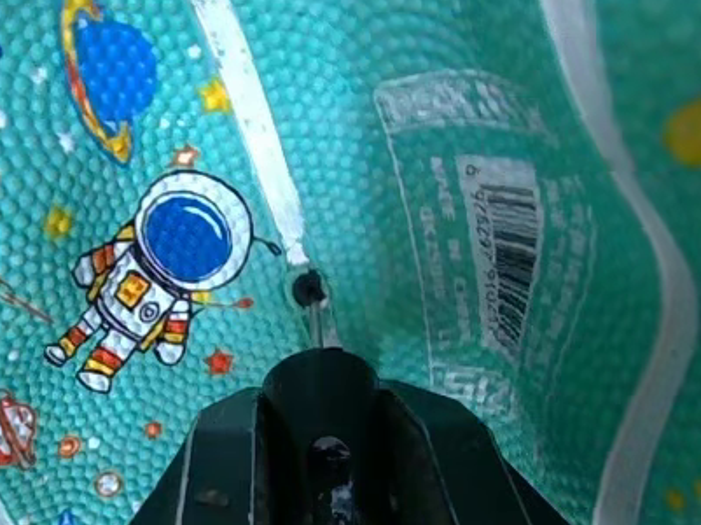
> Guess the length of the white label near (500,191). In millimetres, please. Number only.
26
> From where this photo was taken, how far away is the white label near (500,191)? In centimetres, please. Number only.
9.1
